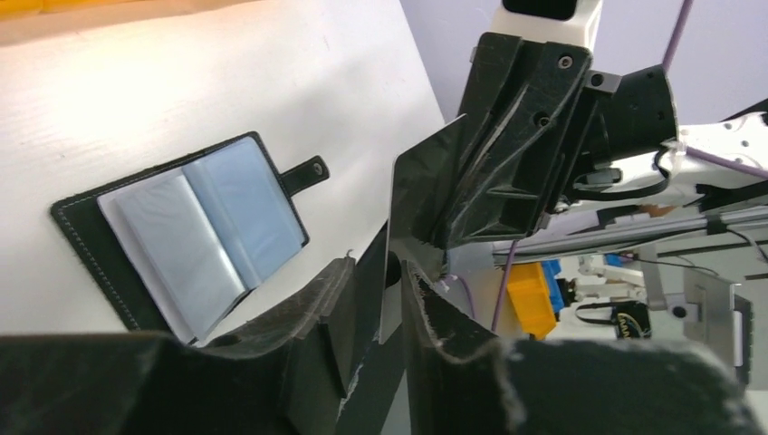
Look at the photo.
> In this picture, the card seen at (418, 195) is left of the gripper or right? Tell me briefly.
Confirmed: right.
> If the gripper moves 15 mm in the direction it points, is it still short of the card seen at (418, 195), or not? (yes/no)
Yes.
